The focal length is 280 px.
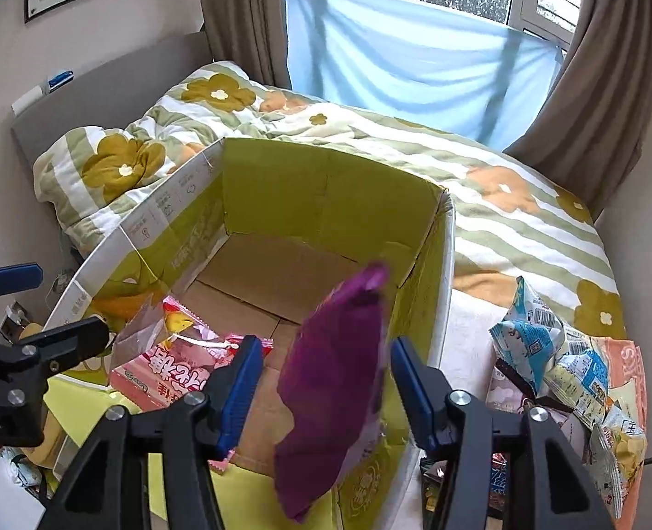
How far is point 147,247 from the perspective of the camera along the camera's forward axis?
222 mm

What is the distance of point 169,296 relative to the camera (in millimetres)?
263

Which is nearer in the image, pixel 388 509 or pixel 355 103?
pixel 388 509

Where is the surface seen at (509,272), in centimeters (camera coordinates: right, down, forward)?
(42.5, 1.6, 55.7)

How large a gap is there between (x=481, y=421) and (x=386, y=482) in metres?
0.079

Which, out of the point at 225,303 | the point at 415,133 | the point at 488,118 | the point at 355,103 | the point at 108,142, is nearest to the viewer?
the point at 225,303

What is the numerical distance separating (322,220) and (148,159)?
2.195 feet

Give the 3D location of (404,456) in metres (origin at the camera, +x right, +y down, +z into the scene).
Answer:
(0.037, 0.090, 0.108)

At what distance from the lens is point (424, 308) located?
18.3 cm

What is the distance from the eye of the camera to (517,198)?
74.3 centimetres

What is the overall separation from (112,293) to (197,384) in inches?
4.39

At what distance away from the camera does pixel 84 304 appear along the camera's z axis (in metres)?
0.165

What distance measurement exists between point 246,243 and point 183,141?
63.5cm

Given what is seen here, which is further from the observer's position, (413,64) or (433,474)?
(413,64)

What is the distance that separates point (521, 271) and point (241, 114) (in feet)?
3.317

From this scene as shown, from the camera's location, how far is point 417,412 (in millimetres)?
76

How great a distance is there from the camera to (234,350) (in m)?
0.207

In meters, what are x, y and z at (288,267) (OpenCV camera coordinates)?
(-0.041, 0.003, 0.306)

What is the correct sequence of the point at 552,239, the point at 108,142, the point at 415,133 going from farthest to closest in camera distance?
the point at 415,133, the point at 552,239, the point at 108,142

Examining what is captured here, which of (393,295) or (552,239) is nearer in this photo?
(393,295)

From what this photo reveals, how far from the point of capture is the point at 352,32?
0.966 meters

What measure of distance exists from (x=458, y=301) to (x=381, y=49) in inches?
48.67

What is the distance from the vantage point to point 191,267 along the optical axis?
28.6cm
